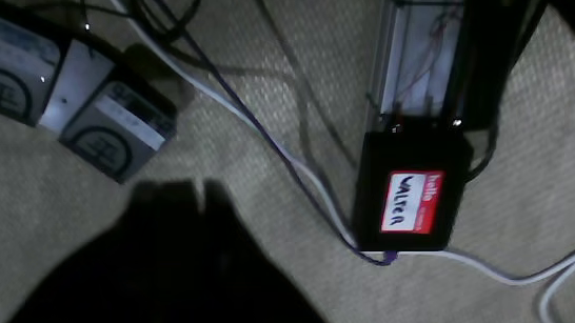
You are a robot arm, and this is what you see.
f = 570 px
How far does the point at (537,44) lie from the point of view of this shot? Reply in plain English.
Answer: The camera sees the point at (537,44) at a depth of 70.4 cm.
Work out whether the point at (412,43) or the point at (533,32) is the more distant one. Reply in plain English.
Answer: Between the point at (412,43) and the point at (533,32), the more distant from the lens is the point at (533,32).
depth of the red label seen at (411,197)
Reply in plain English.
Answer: The camera sees the red label seen at (411,197) at a depth of 63.3 cm.
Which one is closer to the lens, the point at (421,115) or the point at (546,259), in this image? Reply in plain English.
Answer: Of the point at (421,115) and the point at (546,259), nearest the camera position is the point at (421,115).
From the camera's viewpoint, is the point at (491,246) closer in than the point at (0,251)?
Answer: No
